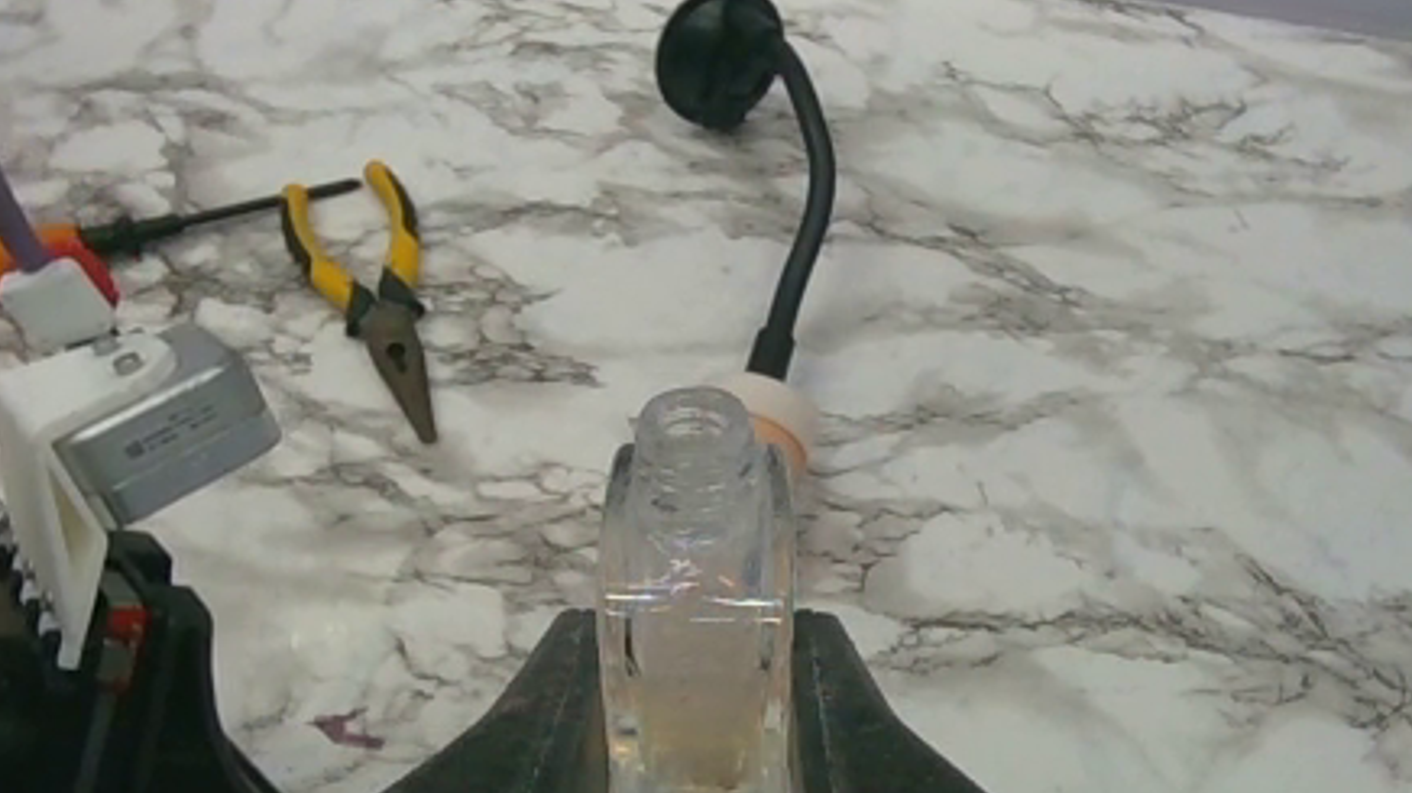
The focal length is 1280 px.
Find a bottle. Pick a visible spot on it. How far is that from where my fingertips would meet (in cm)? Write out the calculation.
Where the fingertips would meet: pixel (711, 644), depth ≈ 14.9 cm
Bottle: pixel (701, 542), depth ≈ 13.0 cm
Forward = object depth - fingertip depth = 13.0 - 14.9 = -1.9 cm
Right of the fingertips ≈ 0.0 cm
Down from the fingertips ≈ -1.3 cm
Distance = √(forward² + right² + down²) = √((-1.9)² + 0.0² + (-1.3)²) = 2.3 cm
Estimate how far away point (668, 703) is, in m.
0.133
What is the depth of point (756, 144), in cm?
61.0
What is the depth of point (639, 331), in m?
0.540
